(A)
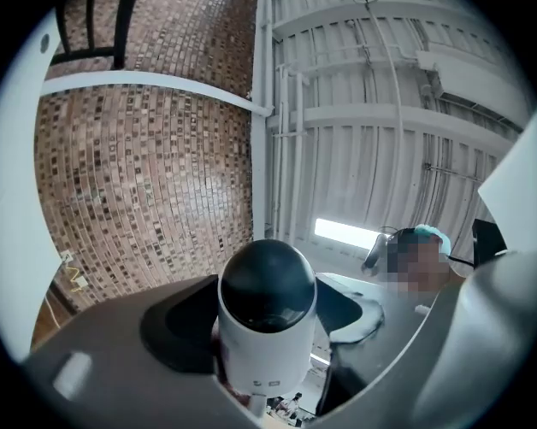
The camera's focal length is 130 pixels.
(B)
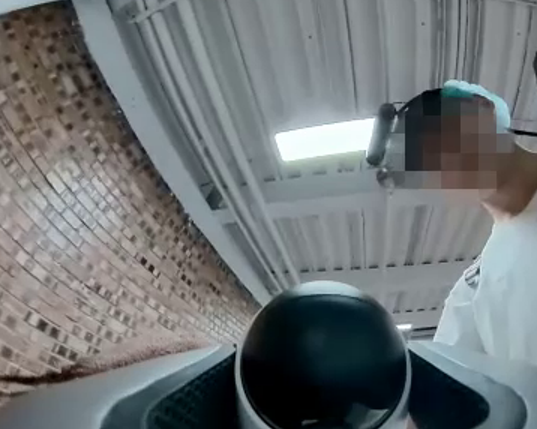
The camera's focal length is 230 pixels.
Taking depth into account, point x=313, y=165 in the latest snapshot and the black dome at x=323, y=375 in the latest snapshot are 2.02 m apart.
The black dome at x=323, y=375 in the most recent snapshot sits 0.08 m from the camera.
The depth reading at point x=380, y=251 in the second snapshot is 2.57 m.
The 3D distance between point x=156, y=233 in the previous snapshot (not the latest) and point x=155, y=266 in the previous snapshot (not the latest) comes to 0.32 m.
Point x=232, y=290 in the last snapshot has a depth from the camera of 2.30 m.
